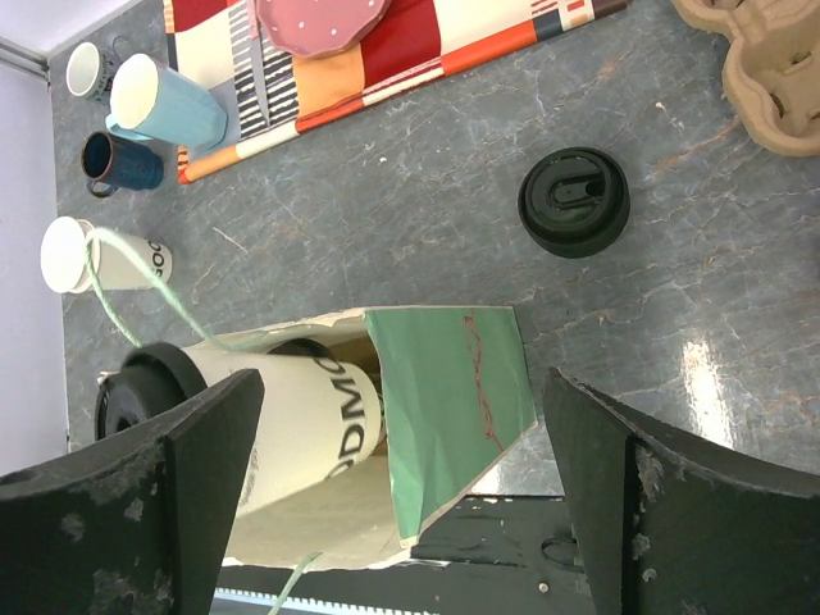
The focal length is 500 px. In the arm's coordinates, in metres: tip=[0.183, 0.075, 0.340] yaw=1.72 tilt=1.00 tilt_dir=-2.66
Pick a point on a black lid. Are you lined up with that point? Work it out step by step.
Black lid: at (573, 197)
Going straight down, the gripper lands at: (576, 349)
Offset right in the image: about 0.008 m
Offset up in the image: about 0.124 m
Image right, in the arm's axes = (cos(yaw), sin(yaw)) = (cos(1.72), sin(1.72)) = (-0.149, 0.989)
Image up, in the arm's axes = (-sin(yaw), cos(yaw)) = (-0.989, -0.149)
Move = offset right * image right + offset up * image up = 0.008 * (-0.149, 0.989) + 0.124 * (-0.989, -0.149) = (-0.124, -0.011) m
Target = tip + move = (0.183, 0.075) + (-0.124, -0.011) = (0.059, 0.064) m
Distance to move = sqrt((-0.124)^2 + (-0.011)^2) = 0.124 m
Lined up (within 0.02 m)? 0.124 >= 0.02, so no
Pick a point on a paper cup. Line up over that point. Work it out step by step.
Paper cup: at (320, 419)
Going straight down, the gripper lands at: (576, 349)
Offset right in the image: about -0.084 m
Offset up in the image: about -0.029 m
Image right, in the arm's axes = (cos(yaw), sin(yaw)) = (cos(1.72), sin(1.72)) = (-0.149, 0.989)
Image up, in the arm's axes = (-sin(yaw), cos(yaw)) = (-0.989, -0.149)
Move = offset right * image right + offset up * image up = -0.084 * (-0.149, 0.989) + (-0.029) * (-0.989, -0.149) = (0.041, -0.079) m
Target = tip + move = (0.183, 0.075) + (0.041, -0.079) = (0.224, -0.004) m
Distance to move = sqrt(0.041^2 + (-0.079)^2) = 0.089 m
Already lined up (within 0.02 m)? 0.089 >= 0.02, so no
